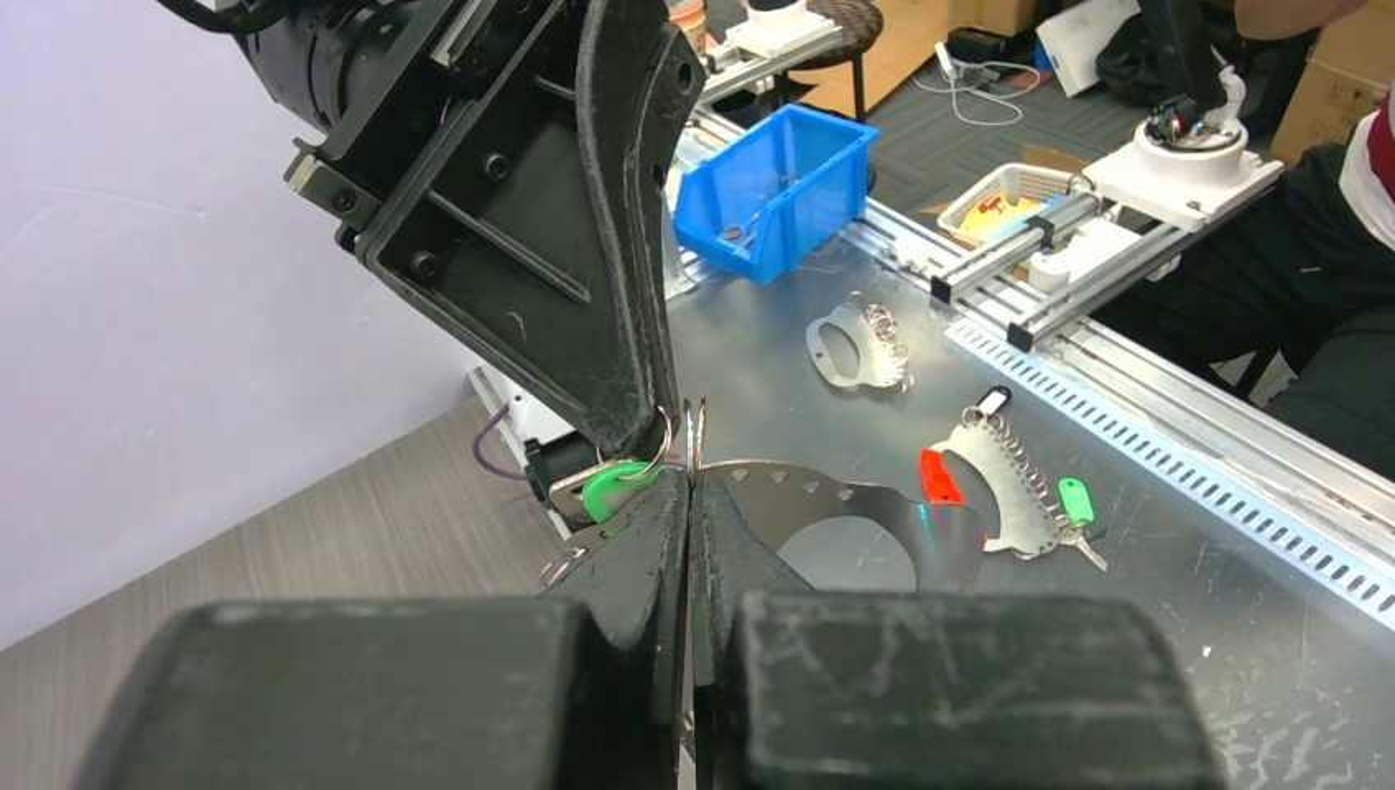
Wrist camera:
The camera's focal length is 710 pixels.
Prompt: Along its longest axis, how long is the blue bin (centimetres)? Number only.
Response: 26.9

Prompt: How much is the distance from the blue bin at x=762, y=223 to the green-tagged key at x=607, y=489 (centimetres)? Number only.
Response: 73.0

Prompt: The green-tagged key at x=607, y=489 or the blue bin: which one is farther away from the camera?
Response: blue bin

